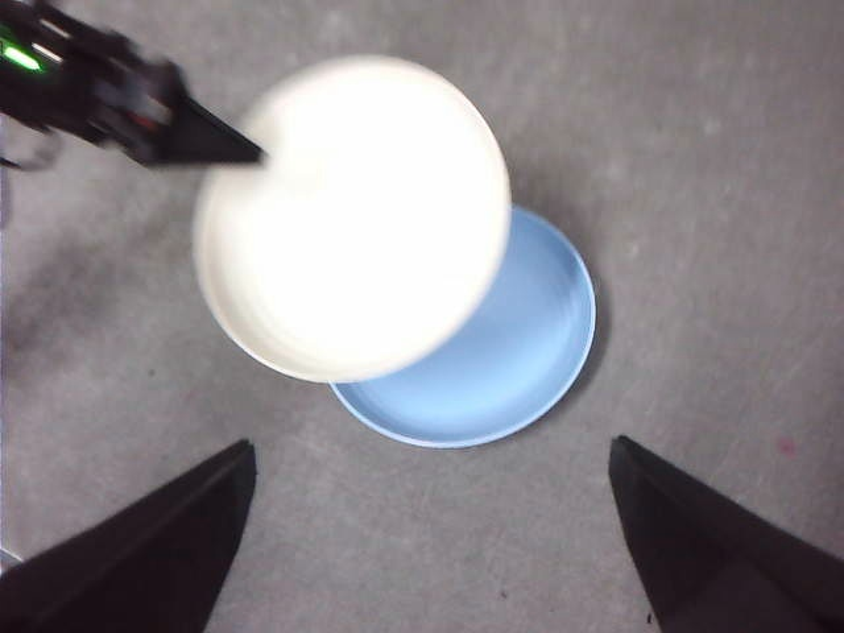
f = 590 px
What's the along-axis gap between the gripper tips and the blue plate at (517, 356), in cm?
27.6
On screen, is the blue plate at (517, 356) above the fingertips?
Yes
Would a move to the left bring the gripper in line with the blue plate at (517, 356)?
No
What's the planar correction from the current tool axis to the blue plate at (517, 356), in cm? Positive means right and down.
[6.0, 10.7]
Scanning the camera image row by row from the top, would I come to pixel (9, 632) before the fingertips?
No
